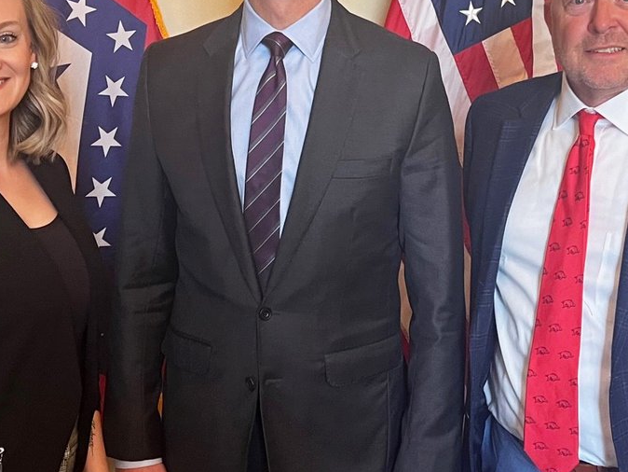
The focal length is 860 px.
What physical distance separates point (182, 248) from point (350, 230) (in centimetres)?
34

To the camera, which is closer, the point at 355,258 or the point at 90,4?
the point at 355,258

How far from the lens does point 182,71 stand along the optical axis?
169 cm

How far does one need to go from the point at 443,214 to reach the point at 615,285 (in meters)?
0.33

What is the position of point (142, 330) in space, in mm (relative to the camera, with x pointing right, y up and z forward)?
(-348, -191, 1761)

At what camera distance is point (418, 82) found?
63.0 inches

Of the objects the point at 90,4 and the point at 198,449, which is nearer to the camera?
the point at 198,449

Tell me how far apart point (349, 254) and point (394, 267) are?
13cm

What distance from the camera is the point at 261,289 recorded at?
1.59 metres

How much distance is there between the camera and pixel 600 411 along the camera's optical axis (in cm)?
153

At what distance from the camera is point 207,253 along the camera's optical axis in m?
1.62

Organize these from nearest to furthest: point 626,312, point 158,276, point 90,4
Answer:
1. point 626,312
2. point 158,276
3. point 90,4

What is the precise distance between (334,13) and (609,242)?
2.19ft

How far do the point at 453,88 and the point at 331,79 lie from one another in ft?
2.61

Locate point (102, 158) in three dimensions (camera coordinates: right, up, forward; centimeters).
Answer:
(-56, 21, 230)

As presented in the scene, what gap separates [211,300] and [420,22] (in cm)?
106

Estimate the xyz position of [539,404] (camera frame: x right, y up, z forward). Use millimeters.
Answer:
(399, -297, 1539)

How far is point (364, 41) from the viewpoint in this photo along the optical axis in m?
1.63

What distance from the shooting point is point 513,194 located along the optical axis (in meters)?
1.62

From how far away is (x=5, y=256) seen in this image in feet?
4.78

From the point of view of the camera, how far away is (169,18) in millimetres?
2493

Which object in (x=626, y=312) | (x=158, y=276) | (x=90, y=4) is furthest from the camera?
(x=90, y=4)

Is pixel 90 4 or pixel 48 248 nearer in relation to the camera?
pixel 48 248
